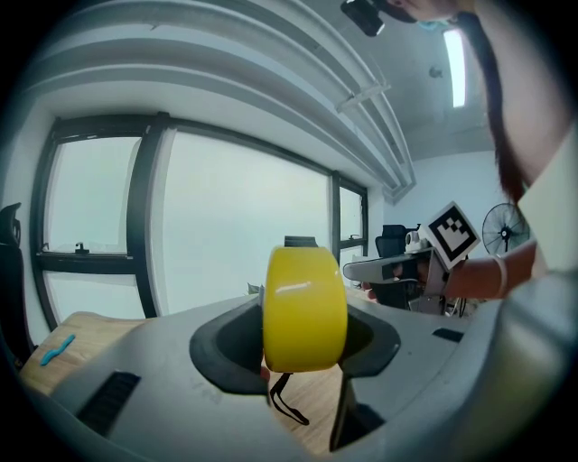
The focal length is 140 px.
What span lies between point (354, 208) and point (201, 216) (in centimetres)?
182.1

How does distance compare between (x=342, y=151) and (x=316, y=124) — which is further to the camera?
(x=342, y=151)

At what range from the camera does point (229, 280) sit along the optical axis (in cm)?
86.6

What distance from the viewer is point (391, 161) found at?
4.718 feet

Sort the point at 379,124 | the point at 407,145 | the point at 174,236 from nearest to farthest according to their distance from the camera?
the point at 174,236 < the point at 379,124 < the point at 407,145

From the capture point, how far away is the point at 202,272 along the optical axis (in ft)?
2.493

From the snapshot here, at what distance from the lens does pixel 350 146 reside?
1.212 metres

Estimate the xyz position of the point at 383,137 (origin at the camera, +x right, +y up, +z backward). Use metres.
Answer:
(0.894, 0.901, -1.019)

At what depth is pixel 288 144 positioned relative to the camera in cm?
98.4

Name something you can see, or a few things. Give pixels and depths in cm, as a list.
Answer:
- yellow case (306, 308): 6.5 cm

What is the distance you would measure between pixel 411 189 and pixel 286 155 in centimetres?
255.3

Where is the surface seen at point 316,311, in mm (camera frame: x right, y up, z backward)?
(13, -43, -64)

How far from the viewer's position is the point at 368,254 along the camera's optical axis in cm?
196.8

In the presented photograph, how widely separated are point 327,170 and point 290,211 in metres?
0.669

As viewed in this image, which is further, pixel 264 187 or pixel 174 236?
pixel 264 187

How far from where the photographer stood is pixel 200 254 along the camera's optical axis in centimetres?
75.3

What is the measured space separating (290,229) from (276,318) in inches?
43.87

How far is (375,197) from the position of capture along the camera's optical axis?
1.875 m
